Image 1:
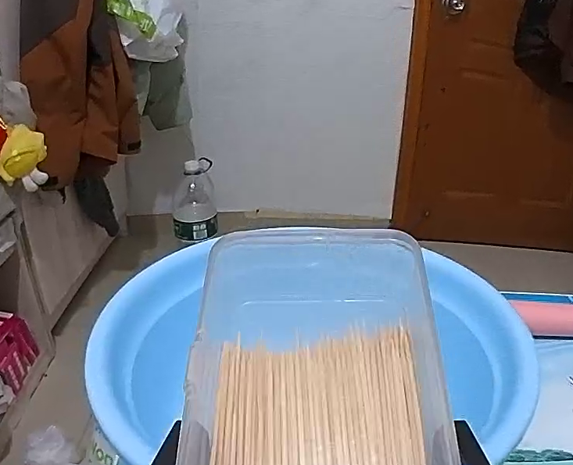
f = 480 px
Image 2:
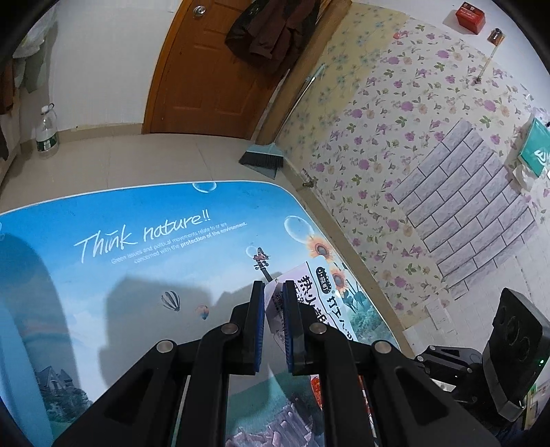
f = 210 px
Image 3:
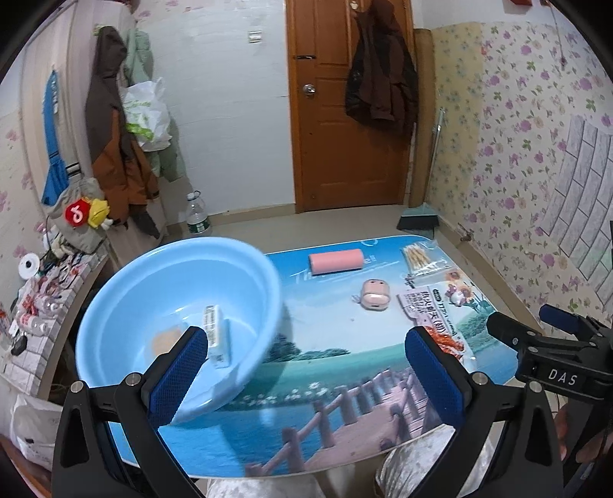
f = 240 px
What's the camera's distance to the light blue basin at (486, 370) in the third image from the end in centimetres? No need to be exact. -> 26 centimeters
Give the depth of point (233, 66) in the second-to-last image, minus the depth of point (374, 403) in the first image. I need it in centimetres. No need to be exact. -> 96 centimeters
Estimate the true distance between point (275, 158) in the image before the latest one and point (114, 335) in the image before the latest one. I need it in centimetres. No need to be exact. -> 142 centimeters
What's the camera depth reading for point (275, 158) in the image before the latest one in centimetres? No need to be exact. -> 140 centimeters
